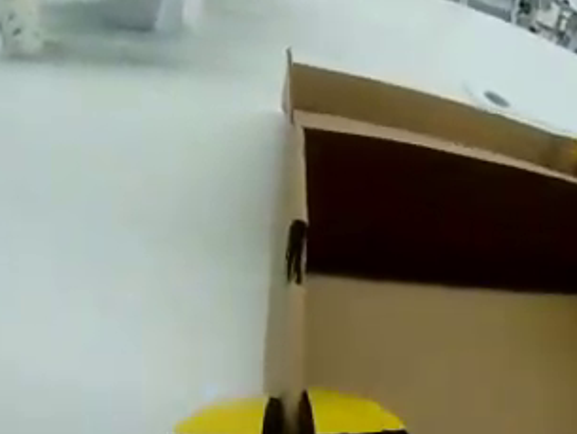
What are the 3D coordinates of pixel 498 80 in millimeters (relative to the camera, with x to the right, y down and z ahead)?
(330, -213, 541)

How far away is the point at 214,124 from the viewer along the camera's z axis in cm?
33.5

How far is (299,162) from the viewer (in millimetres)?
172

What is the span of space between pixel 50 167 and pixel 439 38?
63.2 cm

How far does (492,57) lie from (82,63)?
656mm

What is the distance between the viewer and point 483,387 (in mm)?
200

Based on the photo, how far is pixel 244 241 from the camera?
0.255 meters

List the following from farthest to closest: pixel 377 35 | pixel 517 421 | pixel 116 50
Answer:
pixel 377 35 > pixel 116 50 > pixel 517 421

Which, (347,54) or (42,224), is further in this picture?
(347,54)

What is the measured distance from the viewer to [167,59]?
406mm

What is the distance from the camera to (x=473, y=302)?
0.241m

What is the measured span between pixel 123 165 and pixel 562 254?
13.33 inches

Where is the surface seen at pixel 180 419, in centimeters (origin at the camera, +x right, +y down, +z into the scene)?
(-5.2, 9.9, 17.3)

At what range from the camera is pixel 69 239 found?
0.232 meters

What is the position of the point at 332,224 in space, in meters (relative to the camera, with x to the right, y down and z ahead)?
(0.025, 0.004, 0.229)

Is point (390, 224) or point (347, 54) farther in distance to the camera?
point (347, 54)

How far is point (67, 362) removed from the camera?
17.9cm

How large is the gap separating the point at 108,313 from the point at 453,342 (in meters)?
0.202

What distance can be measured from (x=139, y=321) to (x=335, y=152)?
0.455 ft

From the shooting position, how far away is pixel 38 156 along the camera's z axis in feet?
0.913

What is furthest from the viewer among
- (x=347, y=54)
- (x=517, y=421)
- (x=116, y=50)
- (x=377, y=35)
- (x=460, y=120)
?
(x=377, y=35)

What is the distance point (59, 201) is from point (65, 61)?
235 millimetres
